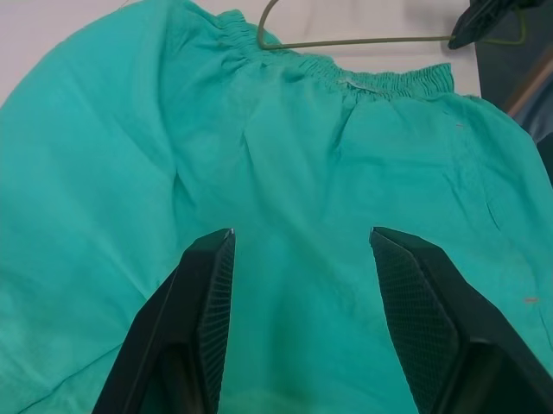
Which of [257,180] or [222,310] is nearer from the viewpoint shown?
[222,310]

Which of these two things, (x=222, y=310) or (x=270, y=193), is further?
(x=270, y=193)

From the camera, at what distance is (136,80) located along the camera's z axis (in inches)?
9.50

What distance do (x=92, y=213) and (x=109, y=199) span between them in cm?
1.2

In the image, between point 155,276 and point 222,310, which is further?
point 155,276

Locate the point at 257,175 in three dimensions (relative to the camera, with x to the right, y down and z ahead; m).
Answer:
(-0.012, -0.020, 0.210)

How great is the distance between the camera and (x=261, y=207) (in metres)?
0.203

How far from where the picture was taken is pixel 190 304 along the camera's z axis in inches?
2.62

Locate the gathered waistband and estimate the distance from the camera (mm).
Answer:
[381, 81], 294 mm

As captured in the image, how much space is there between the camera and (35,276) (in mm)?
174

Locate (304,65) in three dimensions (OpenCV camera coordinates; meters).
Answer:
(0.023, -0.120, 0.285)

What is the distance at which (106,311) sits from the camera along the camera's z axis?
0.560 ft

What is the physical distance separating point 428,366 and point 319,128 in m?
0.189

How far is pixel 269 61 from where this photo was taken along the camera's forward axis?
286mm

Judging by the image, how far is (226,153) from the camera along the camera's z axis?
0.221 metres

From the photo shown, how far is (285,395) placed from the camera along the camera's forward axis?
0.539ft

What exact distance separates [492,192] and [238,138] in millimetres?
174

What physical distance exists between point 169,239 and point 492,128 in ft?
0.762
